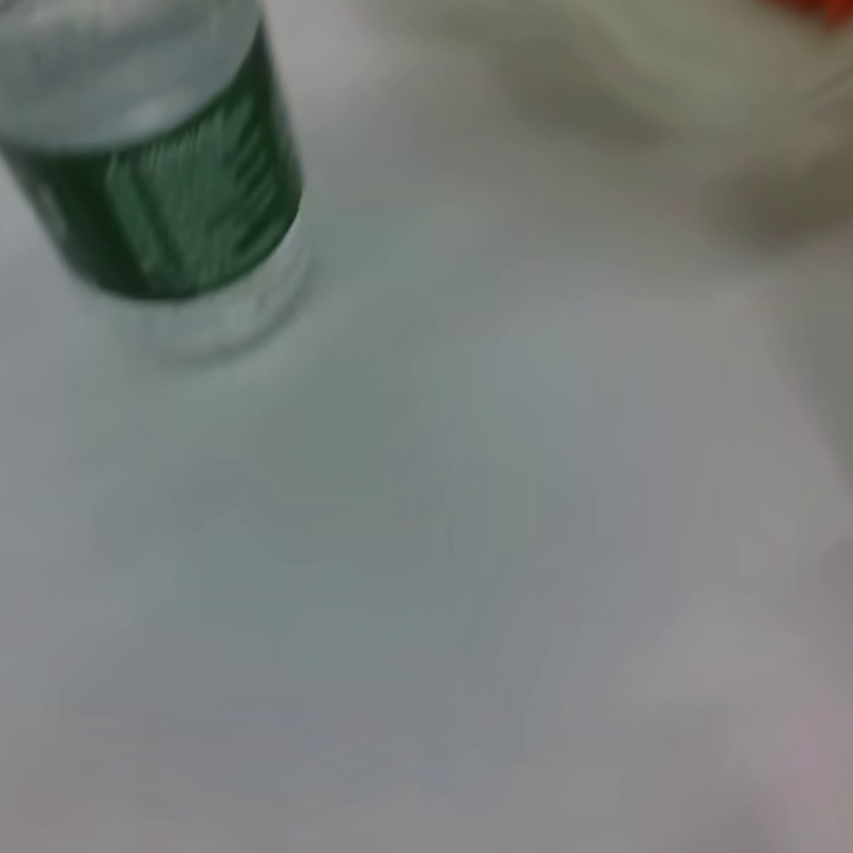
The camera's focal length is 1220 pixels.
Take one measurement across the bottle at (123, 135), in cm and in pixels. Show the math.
Physical size ~ 5.5 cm
Edge pixels: (9, 163), (281, 98)
Size in the image = sqrt((281 - 9)**2 + (163 - 98)**2) = 280 px
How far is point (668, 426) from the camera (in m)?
0.27
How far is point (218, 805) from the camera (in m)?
0.24
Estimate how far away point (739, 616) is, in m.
0.25
